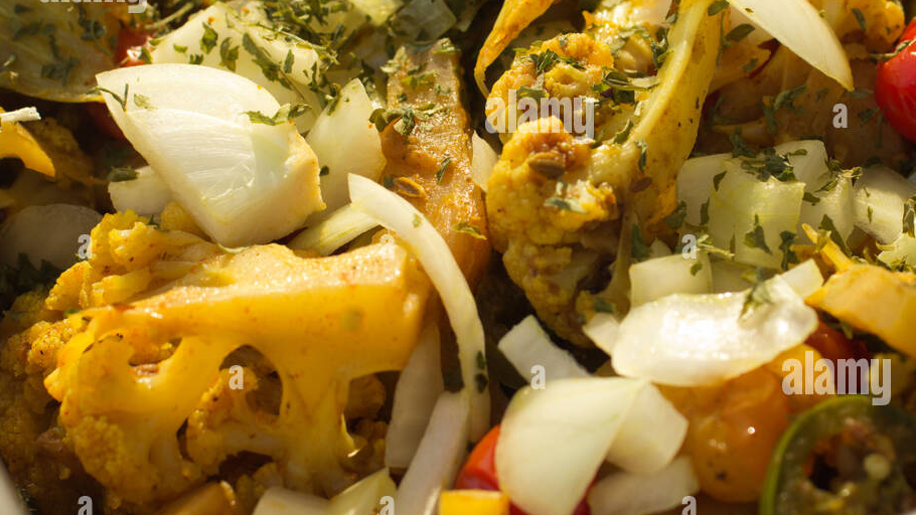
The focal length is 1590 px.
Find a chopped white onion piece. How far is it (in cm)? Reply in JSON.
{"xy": [443, 284], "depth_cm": 22.3}
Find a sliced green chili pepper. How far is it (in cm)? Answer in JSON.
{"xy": [852, 474], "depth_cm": 20.7}
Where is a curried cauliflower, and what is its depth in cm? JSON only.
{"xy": [601, 171], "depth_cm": 22.8}
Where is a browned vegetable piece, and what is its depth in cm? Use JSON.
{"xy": [913, 324], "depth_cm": 21.2}
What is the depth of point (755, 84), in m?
0.256
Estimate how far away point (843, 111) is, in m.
0.253
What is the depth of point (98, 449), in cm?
21.7
